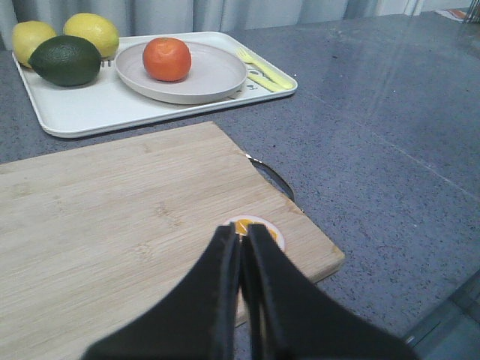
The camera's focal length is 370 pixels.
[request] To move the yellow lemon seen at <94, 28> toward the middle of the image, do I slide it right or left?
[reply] right
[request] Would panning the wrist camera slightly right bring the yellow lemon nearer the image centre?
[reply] no
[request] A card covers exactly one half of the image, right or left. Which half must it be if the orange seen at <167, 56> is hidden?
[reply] left
